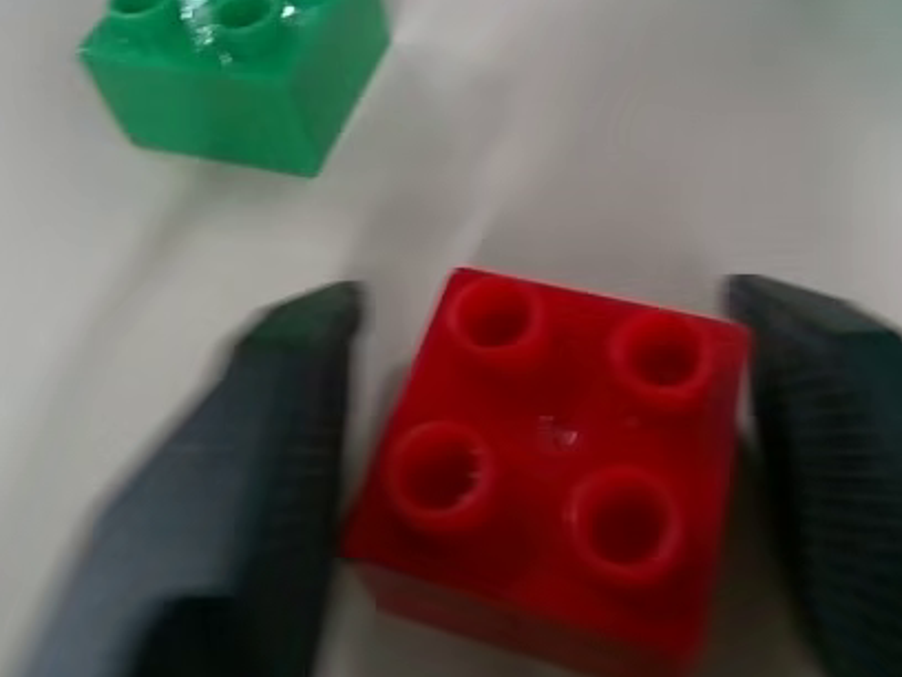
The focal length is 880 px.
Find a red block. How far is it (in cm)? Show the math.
Location: (560, 472)
Opposite edges: (510, 649), (589, 295)
Apparent size = √((589 - 510)² + (649 - 295)²) = 363 px
Real size ≈ 3.5 cm
Depth = focal length · real size / apparent size = 880 · 3.5 / 363 = 8.5 cm
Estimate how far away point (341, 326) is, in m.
0.100
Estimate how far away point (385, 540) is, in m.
0.077
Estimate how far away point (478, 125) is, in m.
0.133
